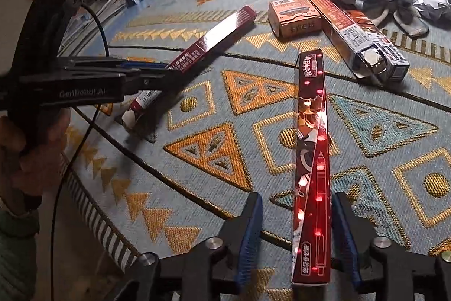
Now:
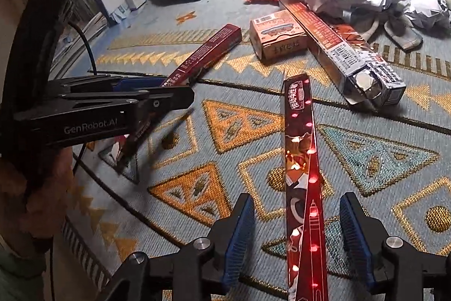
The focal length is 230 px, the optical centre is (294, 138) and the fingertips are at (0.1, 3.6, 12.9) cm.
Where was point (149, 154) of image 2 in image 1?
[167, 116]
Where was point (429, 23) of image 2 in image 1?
[436, 15]
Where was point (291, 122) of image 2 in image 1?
[304, 89]
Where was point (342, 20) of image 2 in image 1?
[354, 7]
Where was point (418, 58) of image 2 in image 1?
[424, 45]
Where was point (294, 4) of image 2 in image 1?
out of view
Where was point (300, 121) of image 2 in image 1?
[312, 88]
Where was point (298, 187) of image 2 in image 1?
[308, 140]
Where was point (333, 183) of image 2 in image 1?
[339, 144]
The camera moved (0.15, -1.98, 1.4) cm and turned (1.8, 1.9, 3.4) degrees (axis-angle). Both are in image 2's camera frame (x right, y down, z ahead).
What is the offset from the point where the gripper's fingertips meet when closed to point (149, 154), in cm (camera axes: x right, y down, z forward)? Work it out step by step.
Match in image 1: (167, 116)
Lens distortion: too large to triangulate
Depth by eye ≈ 16.1 cm
Right of the camera ≈ -11.9 cm
Down from the camera ≈ 1.3 cm
From the fingertips = (right, down, depth) − fingertips = (-11.9, 1.3, 16.1) − (0.1, 3.6, 12.9) = (-12.0, -2.3, 3.2) cm
Would closing now pinch that exact spot? no
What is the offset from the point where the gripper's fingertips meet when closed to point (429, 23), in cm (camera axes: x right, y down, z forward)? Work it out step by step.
Match in image 1: (436, 15)
Lens distortion: too large to triangulate
Depth by eye ≈ 19.4 cm
Right of the camera ≈ 14.5 cm
Down from the camera ≈ -12.4 cm
From the fingertips = (right, down, depth) − fingertips = (14.5, -12.4, 19.4) − (0.1, 3.6, 12.9) = (14.4, -16.0, 6.5) cm
Would closing now pinch that exact spot? no
